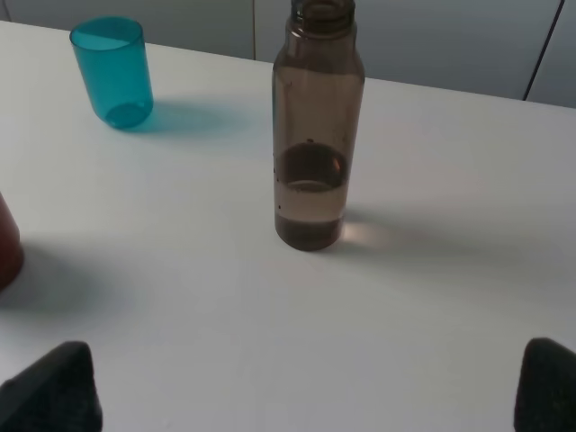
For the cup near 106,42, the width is 6 cm.
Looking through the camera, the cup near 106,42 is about 56 cm away.
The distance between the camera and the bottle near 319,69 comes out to 34 cm.
